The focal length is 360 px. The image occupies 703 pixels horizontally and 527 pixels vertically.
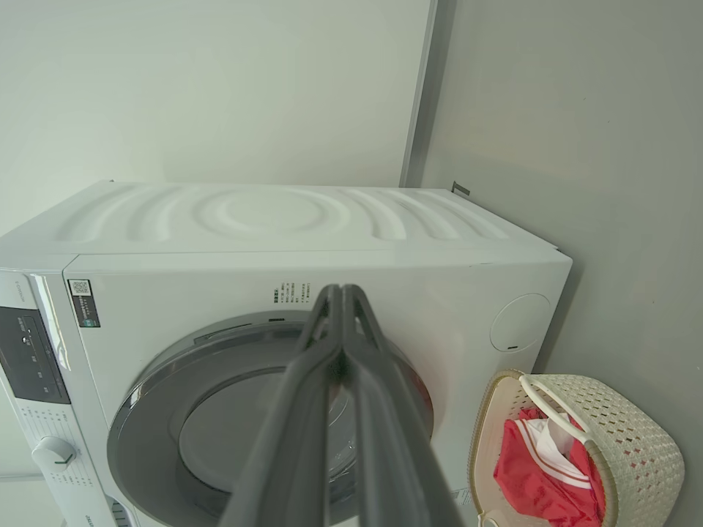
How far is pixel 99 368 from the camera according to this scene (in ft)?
1.103

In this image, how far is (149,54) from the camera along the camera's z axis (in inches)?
21.42

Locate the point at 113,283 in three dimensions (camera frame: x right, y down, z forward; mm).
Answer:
(-208, 18, 301)

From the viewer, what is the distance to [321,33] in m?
0.623

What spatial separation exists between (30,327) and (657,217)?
22.91 inches

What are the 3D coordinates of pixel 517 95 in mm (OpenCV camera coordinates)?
(211, -215, 473)

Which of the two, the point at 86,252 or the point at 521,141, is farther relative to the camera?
the point at 521,141

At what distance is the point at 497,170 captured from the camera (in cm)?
52.0

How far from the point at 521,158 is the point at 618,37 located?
15.4 centimetres

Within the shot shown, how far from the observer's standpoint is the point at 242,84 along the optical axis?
60.1 cm

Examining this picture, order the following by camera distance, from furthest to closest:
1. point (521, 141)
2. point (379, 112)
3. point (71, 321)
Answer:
point (379, 112), point (521, 141), point (71, 321)

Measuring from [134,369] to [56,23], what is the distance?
56.0cm

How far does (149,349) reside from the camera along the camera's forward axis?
33.0cm

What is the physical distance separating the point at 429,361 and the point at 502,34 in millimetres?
436

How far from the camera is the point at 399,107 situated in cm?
67.4

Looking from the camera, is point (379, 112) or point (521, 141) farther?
point (379, 112)

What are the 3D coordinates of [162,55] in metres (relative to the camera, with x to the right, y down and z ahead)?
(-0.301, -0.332, 0.550)

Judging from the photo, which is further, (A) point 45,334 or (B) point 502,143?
(B) point 502,143

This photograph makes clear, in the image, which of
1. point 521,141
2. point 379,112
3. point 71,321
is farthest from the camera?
point 379,112

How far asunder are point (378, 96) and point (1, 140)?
25.35 inches

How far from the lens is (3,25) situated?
0.493m

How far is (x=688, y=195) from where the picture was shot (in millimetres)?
311

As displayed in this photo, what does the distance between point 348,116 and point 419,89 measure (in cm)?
13.3
